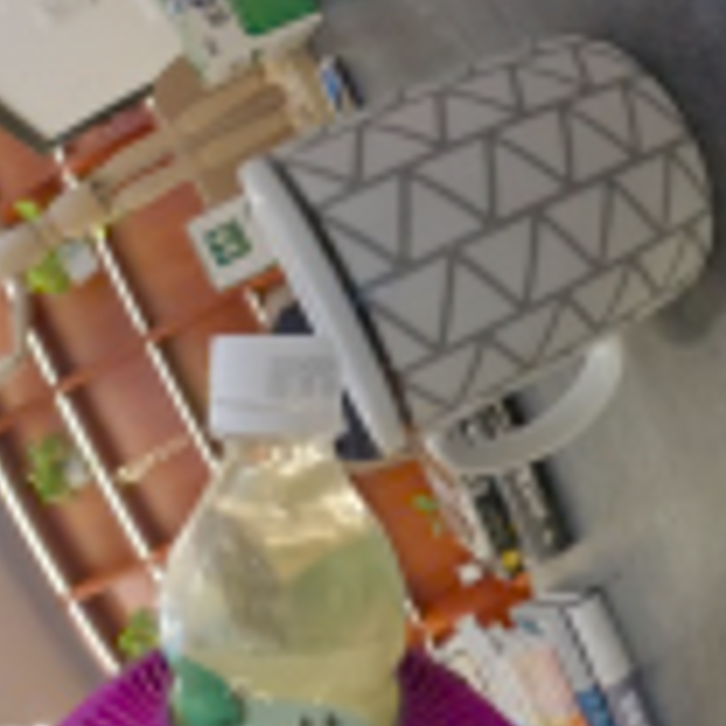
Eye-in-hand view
**Question:** Tell me the distance from the viewpoint to the spot at pixel [450, 394]. In centimetres, please.
**Answer:** 12.3

**Question:** Based on this photo, what's the distance between the patterned white container located at [499, 198] and the spot at pixel [534, 261]? In centimetres, please. Answer "skip" if you can't see it.
**Answer:** 1.4

**Question:** Verify: the spot at pixel [610, 45] has smaller depth from the camera than the spot at pixel [143, 638].
**Answer:** Yes.

